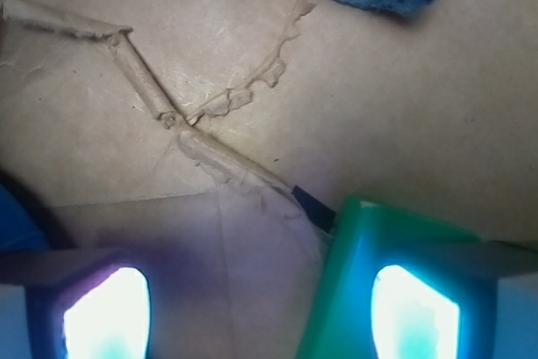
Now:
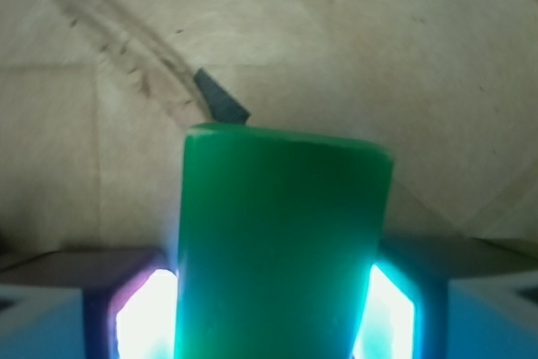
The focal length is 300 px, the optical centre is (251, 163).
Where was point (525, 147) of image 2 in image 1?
out of view
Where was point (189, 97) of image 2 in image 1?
[300, 212]
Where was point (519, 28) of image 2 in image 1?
out of view
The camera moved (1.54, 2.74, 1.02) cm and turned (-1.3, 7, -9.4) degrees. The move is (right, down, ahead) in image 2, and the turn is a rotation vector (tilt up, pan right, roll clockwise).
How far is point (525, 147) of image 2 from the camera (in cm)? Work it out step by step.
Same point in image 1: out of view, so can't triangulate
Depth ≈ 6.8 cm
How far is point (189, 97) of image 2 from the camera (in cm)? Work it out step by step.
Same point in image 1: (300, 212)
Lens distortion: small
With the camera's turn undone = (300, 212) rotated by (1.3, -7, 9.4) degrees = (255, 209)
Shift in y = 209 − 97 = 112 px
Pixels from centre = 209 − 163 = 46 px
Depth = (focal length × move down − pixels from centre × move ahead) ÷ shift = (300 × 2.74 − 46 × 1.02) ÷ 112 = (822 − 46.92) ÷ 112 = 775.08 ÷ 112 = 6.9 cm
